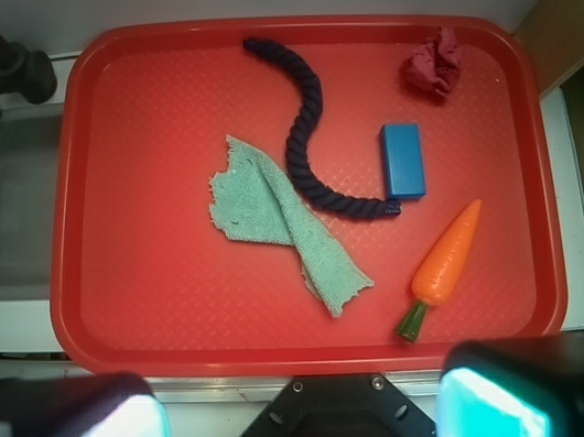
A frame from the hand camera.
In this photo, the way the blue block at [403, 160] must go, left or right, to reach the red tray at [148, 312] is left.
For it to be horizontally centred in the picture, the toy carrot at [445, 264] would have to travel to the left.
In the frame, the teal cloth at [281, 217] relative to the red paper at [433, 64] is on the left.
